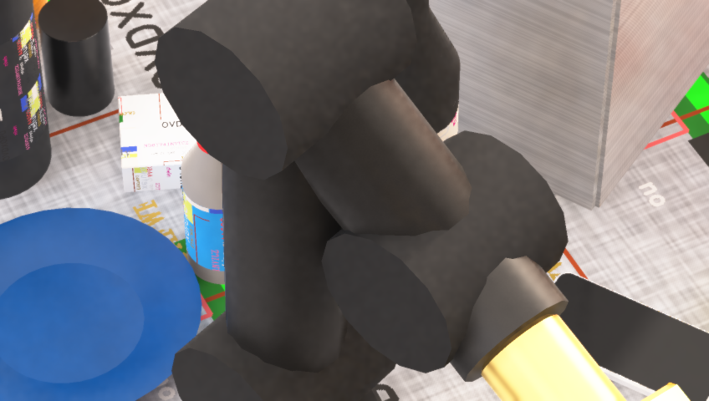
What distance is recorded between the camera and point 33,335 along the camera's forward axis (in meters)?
1.869

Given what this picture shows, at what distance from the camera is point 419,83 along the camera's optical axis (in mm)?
1761

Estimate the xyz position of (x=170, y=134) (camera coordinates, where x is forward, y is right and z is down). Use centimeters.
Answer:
(196.4, -13.6, -4.9)

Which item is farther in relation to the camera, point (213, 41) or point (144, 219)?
point (144, 219)

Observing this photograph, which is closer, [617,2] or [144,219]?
[617,2]

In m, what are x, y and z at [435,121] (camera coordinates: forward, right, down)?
(1.788, 0.054, -0.053)

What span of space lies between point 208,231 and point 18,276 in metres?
0.147

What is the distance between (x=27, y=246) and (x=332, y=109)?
49.9cm

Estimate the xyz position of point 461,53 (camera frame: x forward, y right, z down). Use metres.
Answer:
(1.915, 0.077, -0.106)

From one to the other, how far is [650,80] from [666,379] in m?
0.231

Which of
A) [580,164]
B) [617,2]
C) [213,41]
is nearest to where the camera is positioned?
[213,41]

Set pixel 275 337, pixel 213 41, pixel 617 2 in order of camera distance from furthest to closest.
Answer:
pixel 617 2 > pixel 275 337 > pixel 213 41

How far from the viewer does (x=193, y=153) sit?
72.28 inches

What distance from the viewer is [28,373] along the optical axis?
6.061 feet

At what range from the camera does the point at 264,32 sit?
1.450 m

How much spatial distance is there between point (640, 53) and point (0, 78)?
451mm

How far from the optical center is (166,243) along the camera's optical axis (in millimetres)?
1908

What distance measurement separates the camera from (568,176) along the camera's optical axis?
6.364ft

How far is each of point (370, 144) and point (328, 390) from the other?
240mm

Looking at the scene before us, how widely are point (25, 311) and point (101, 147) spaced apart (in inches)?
6.55

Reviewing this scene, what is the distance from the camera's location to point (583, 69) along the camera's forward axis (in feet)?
6.080

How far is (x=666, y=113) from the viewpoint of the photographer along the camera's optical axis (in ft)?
6.579
